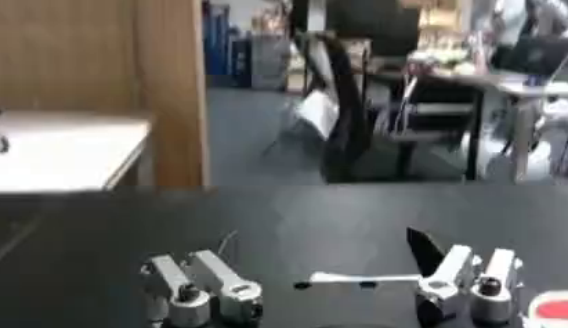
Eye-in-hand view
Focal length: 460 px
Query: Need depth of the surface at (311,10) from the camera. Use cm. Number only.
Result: 323.2
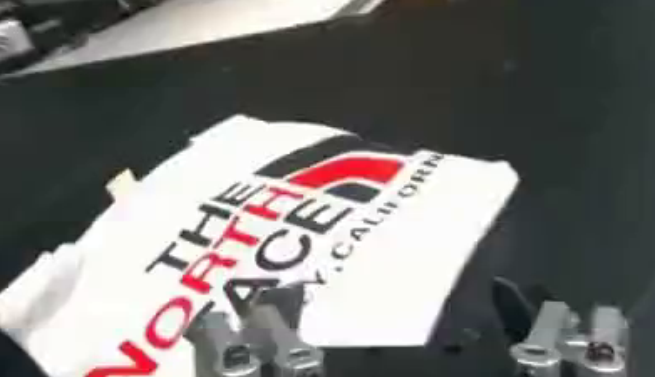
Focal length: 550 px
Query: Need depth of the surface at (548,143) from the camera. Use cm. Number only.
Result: 32.4
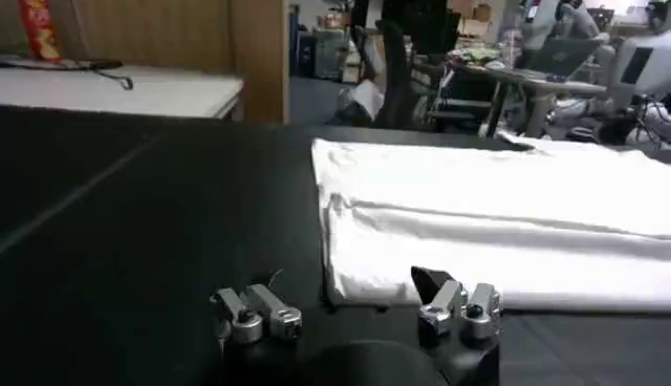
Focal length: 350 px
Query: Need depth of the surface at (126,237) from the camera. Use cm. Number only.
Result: 28.8
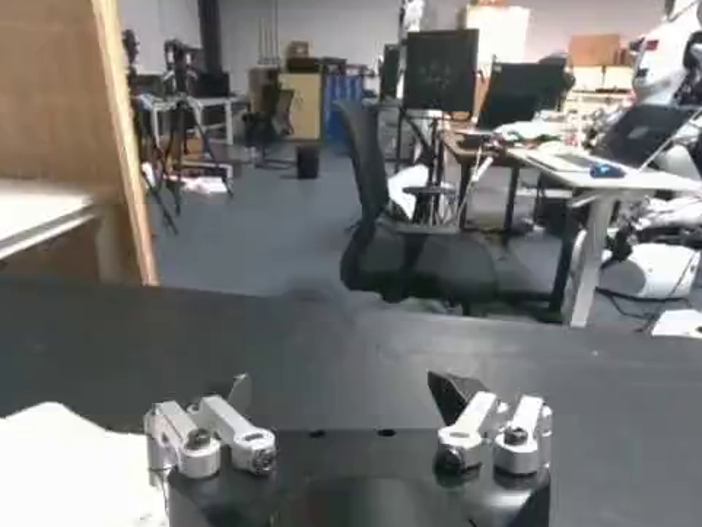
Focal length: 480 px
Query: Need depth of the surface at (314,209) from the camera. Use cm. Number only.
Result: 425.3
